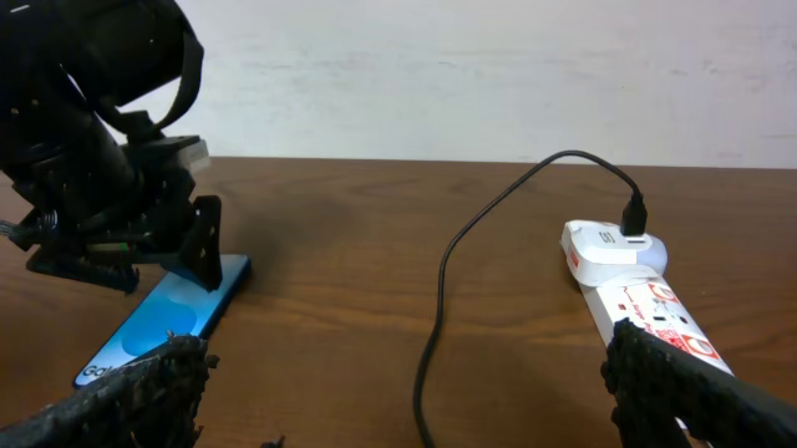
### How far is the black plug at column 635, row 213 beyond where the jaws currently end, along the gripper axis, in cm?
~22.8 cm

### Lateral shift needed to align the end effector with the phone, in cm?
18.1 cm to the left

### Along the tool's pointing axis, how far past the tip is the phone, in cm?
~20.4 cm

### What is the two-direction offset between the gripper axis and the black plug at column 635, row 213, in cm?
19.3 cm to the right; 5.7 cm down

